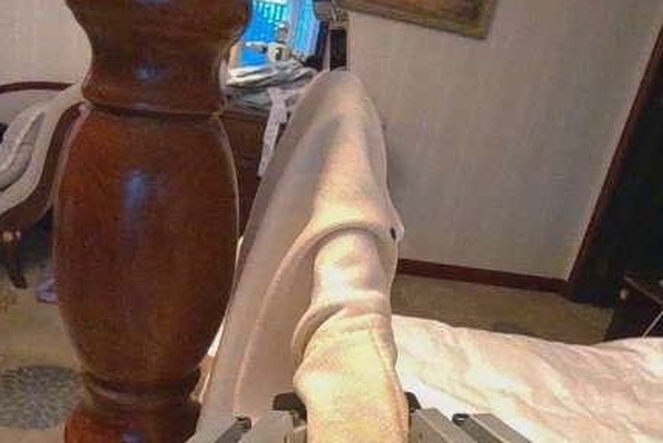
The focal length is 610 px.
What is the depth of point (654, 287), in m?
2.400
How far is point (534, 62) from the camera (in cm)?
335.7
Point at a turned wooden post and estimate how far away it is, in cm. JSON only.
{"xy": [144, 227], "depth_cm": 24.4}
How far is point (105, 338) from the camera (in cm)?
26.6
